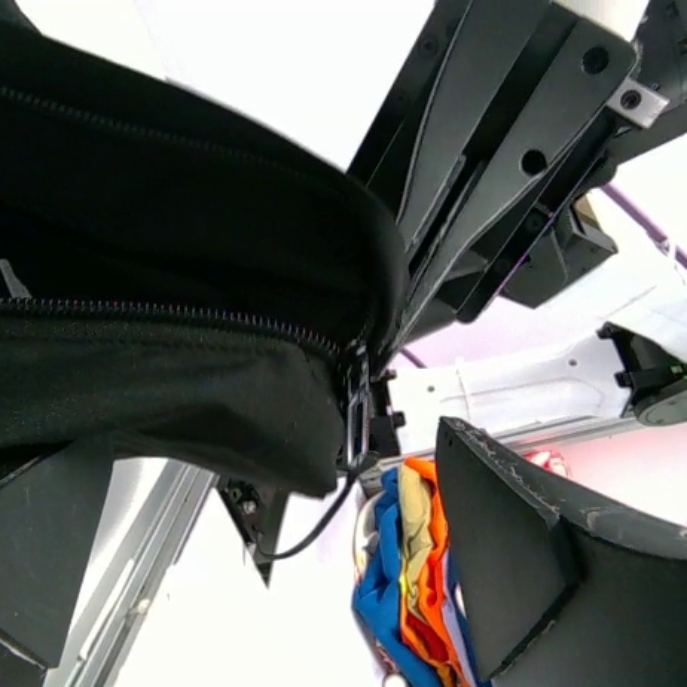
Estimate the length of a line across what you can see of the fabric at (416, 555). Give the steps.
True size ≈ 19.1 cm
Edge pixels: (414, 470), (419, 615)
Size in pixels = √((419 - 414)² + (615 - 470)²) = 145 px
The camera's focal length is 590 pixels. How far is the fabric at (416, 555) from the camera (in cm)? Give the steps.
Distance from the camera = focal length × true size / size in pixels = 590 × 19.1 / 145 = 77.7 cm
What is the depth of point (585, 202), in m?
0.330
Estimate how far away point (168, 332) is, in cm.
10.8
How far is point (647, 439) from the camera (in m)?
0.813
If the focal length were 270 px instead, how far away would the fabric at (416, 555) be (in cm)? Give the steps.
Distance from the camera = focal length × true size / size in pixels = 270 × 19.1 / 145 = 35.6 cm
